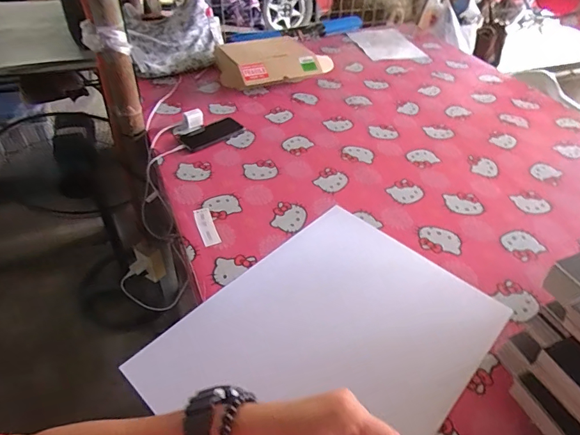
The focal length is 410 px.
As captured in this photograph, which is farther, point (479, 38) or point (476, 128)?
point (479, 38)

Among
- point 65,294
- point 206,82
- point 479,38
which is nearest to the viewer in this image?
point 206,82

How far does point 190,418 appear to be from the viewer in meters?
0.310

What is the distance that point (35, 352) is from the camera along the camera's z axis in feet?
4.909

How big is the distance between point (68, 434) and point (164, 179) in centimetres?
63.9

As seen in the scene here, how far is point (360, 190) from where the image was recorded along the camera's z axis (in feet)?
2.959

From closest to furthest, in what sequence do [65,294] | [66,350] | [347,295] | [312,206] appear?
[347,295] < [312,206] < [66,350] < [65,294]

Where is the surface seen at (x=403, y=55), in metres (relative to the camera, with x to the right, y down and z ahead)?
(0.407, -0.578, 1.459)

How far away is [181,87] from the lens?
3.952 ft

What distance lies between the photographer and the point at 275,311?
68.1cm

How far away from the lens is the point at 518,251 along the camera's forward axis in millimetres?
785

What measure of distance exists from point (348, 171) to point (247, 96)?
1.446ft

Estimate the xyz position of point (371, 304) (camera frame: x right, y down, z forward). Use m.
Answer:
(0.135, 0.145, 0.675)

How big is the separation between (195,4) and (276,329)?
1.096 meters

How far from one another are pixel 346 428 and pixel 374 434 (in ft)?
0.064

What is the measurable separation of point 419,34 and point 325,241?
1252 millimetres

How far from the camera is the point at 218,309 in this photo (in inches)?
26.43

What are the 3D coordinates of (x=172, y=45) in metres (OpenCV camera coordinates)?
(-0.369, -0.540, 1.277)

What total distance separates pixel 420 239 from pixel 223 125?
591 millimetres

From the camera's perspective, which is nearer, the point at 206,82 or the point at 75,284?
the point at 206,82

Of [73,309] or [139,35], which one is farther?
[73,309]

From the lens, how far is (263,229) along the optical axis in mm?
806

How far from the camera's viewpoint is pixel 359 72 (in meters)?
1.370
